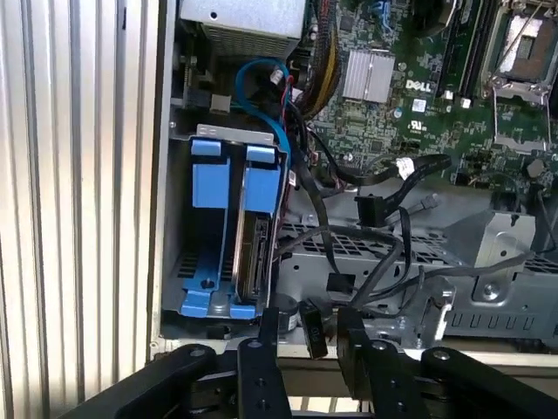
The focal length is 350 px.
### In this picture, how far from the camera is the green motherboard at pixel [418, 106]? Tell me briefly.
13.3 in or so.

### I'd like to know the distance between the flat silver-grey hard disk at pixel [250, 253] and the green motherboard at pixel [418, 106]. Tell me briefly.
Looks like 9.2 in.

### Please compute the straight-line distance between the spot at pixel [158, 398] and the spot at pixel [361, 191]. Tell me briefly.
Roughly 11.8 in.

